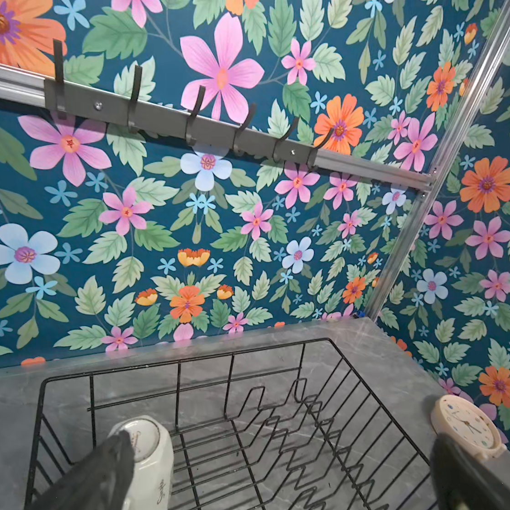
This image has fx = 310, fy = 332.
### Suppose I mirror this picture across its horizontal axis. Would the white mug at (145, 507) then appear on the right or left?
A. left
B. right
A. left

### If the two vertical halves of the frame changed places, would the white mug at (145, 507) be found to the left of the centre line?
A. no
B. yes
A. no

